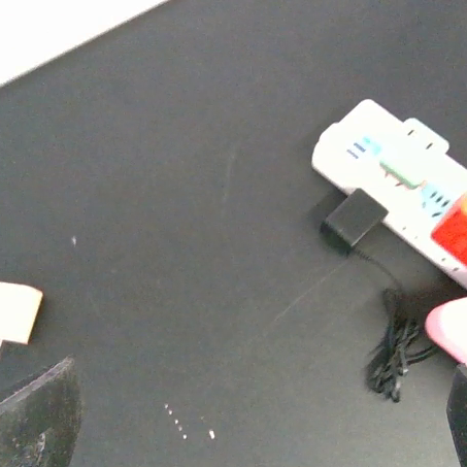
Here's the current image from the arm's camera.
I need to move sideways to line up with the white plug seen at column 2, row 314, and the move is 8.1 in left.
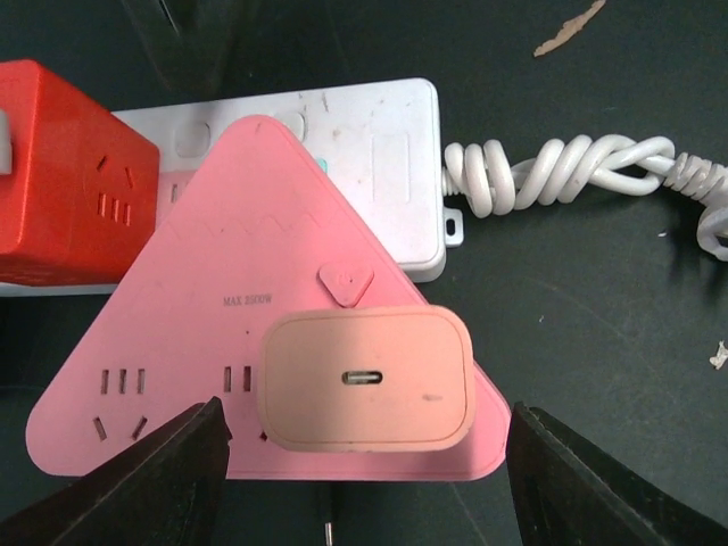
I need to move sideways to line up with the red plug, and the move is 3.6 in left.
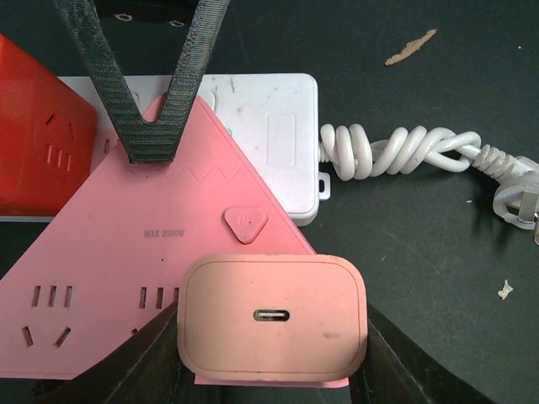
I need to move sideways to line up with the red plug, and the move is 3.6 in left.
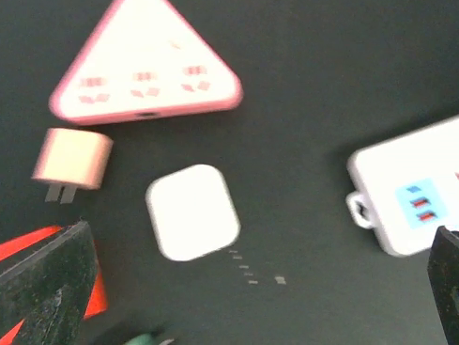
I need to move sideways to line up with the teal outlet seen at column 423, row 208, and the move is 4.5 in right.
